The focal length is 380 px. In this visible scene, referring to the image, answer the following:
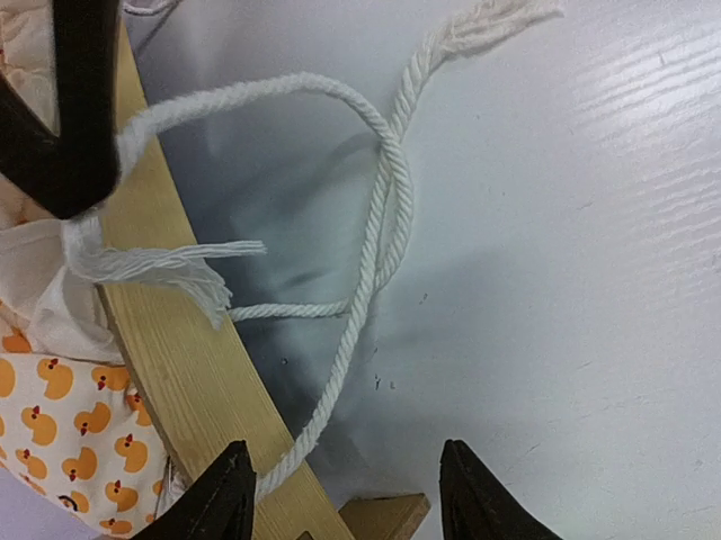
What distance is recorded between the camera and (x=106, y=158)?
0.063m

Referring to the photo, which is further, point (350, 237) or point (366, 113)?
point (350, 237)

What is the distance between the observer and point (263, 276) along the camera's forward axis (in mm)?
216

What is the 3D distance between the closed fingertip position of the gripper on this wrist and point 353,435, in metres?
0.117

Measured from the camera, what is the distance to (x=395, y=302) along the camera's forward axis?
0.566 ft

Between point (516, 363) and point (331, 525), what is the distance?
10.9 cm

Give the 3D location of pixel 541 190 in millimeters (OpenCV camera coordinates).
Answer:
(72, -27, 130)

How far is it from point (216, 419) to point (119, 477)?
0.054 m

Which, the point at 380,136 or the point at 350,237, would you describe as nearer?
the point at 380,136

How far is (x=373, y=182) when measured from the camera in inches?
6.64

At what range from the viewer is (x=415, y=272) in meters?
0.165

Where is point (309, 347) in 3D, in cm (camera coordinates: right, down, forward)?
(-2.2, 4.6, 20.7)

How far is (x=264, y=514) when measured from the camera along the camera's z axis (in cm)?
12.6

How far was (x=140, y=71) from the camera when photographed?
0.265 meters

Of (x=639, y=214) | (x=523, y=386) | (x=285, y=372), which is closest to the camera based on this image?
(x=639, y=214)

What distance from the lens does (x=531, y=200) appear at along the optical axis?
0.437ft

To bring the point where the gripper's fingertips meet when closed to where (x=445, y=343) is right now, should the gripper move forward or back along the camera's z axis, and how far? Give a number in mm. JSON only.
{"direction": "forward", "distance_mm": 69}

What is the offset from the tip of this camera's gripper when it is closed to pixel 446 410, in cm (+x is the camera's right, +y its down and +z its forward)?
(4.6, 1.6, 7.4)

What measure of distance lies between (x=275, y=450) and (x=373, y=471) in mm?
79

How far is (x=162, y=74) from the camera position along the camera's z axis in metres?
0.246

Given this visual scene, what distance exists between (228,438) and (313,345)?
0.079 metres

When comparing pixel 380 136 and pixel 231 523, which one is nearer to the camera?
pixel 231 523

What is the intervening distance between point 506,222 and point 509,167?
2.1cm

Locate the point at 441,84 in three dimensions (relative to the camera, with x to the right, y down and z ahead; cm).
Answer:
(3.8, -7.4, 14.3)

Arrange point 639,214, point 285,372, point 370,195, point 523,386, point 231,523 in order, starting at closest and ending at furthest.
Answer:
point 231,523 → point 639,214 → point 523,386 → point 370,195 → point 285,372

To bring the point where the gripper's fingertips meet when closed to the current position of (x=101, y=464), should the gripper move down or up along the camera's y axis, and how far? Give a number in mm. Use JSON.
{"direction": "down", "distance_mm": 30}

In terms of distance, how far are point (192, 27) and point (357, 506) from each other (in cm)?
33.7
